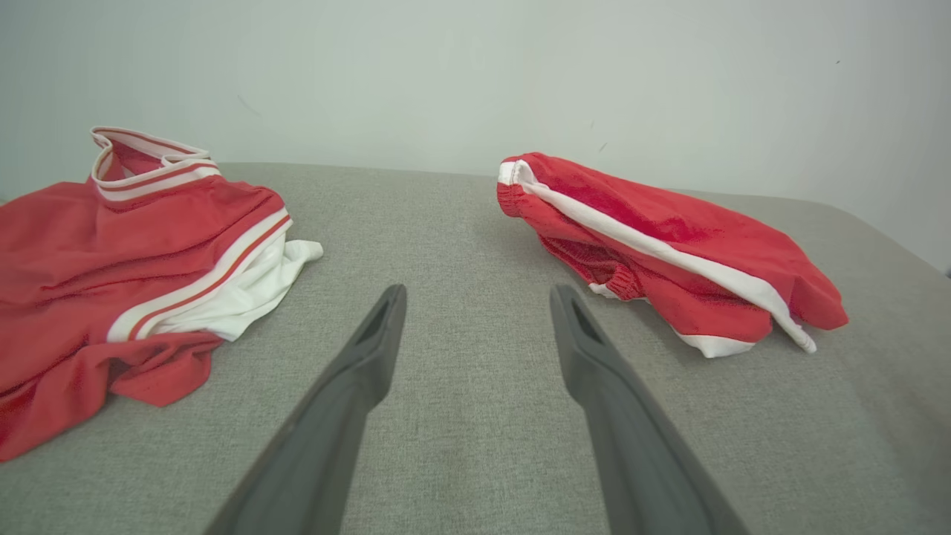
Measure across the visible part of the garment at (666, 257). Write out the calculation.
True size ~ 23.9 cm
Endpoints: (498, 177), (792, 318)
Size in the image = sqrt((792 - 498)**2 + (318 - 177)**2) = 326 px
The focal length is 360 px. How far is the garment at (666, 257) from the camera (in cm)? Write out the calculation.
Distance = focal length * true size / size in the image = 360 * 23.9 / 326 = 26.4 cm
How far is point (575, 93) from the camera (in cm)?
57.0
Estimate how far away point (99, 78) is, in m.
0.48
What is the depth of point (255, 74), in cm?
50.6
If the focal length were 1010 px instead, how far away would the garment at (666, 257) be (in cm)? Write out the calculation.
Distance = focal length * true size / size in the image = 1010 * 23.9 / 326 = 74.0 cm
